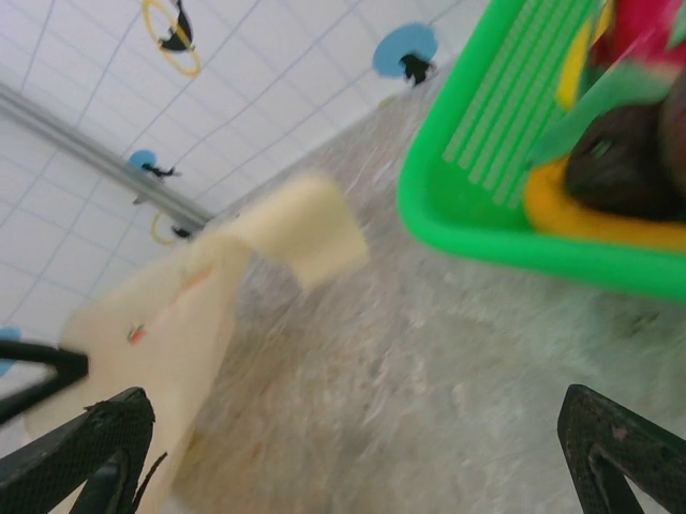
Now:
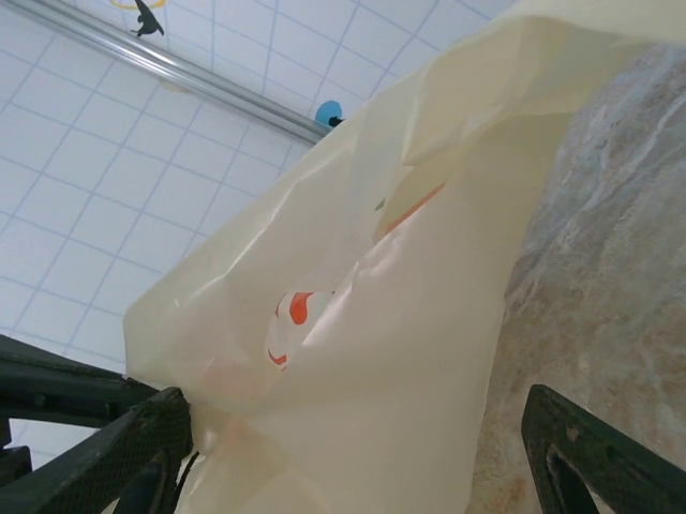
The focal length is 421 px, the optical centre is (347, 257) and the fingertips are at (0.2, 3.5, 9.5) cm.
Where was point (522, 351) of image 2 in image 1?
[271, 366]
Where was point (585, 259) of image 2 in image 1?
[309, 312]
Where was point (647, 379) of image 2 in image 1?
[322, 377]
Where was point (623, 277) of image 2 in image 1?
[322, 325]
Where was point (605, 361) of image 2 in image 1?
[308, 369]
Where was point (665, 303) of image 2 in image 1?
[335, 339]
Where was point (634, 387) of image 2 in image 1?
[316, 382]
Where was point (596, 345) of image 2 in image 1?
[306, 361]
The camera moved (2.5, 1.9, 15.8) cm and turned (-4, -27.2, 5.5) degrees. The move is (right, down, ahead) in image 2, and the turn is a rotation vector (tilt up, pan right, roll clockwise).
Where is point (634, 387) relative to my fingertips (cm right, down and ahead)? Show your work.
In image 1: (316, 382)
Lens distortion: small
Without the rotation = (316, 382) rotated by (4, 27.2, -5.5) degrees = (536, 352)
Disparity in x = 536 − 634 = -98 px
Pixels from centre = 536 − 347 = 189 px
Depth = (focal length × move right − pixels from centre × move ahead) / disparity = (421 × 2.5 − 189 × 15.8) / (-98) = (1052.5 − 2986.2) / (-98) = -1933.7 / (-98) = 19.7 cm
Right of the camera ≈ 13.6 cm
Down from the camera ≈ 6.2 cm
From the fingertips = (right, down, depth) − fingertips = (13.6, 6.2, 19.7) − (0.2, 3.5, 9.5) = (13.4, 2.7, 10.2) cm
Would the fingertips close on that exact spot? no
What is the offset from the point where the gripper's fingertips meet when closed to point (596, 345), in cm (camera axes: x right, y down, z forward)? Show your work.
In image 1: (306, 361)
Lens distortion: too large to triangulate
Depth ≈ 21.9 cm
Right of the camera = (x − centre x) × depth / focal length = (596 − 347) × 21.9 / 421 = 13.0 cm
Down from the camera = (y − centre y) × depth / focal length = (345 − 257) × 21.9 / 421 = 4.6 cm
From the fingertips = (right, down, depth) − fingertips = (13.0, 4.6, 21.9) − (0.2, 3.5, 9.5) = (12.8, 1.1, 12.4) cm
Would the fingertips close on that exact spot? no
